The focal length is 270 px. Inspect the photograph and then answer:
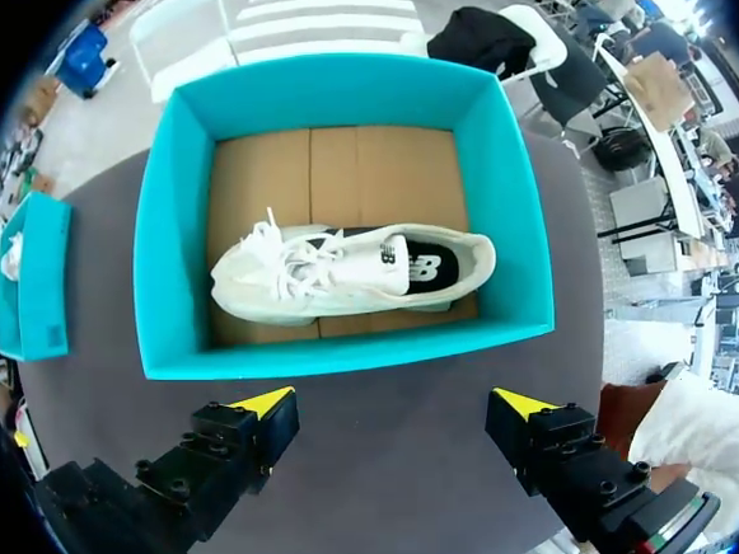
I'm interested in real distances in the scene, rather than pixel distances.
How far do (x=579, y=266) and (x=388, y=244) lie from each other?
38.8cm

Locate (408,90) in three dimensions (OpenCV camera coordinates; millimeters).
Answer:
(42, -230, 268)

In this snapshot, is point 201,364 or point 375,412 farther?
point 375,412

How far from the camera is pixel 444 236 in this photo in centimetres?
24.5

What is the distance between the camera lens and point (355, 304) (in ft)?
0.736

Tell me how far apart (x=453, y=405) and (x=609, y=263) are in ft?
5.985

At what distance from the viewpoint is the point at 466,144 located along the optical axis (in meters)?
0.324

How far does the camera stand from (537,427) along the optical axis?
0.062m

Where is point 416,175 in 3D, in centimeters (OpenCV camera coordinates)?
(6.1, -13.8, 34.2)

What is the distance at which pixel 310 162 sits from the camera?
0.327 meters

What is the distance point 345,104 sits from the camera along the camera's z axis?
0.290 meters

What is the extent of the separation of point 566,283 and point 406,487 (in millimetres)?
422

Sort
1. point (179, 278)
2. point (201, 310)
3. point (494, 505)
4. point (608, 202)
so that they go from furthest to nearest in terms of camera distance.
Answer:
1. point (608, 202)
2. point (494, 505)
3. point (201, 310)
4. point (179, 278)

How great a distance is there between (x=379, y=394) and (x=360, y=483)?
14.7 centimetres

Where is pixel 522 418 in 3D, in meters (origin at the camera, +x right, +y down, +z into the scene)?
(0.053, 0.049, 0.073)

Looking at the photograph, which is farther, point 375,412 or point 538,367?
point 538,367

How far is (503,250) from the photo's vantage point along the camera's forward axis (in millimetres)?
276

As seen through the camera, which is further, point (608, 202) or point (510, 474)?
point (608, 202)

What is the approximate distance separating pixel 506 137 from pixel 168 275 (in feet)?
1.237

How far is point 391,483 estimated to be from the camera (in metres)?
0.302

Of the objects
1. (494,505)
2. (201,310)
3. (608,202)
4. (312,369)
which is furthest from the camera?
(608,202)

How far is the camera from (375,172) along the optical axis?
0.336m

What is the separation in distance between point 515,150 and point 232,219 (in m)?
0.342
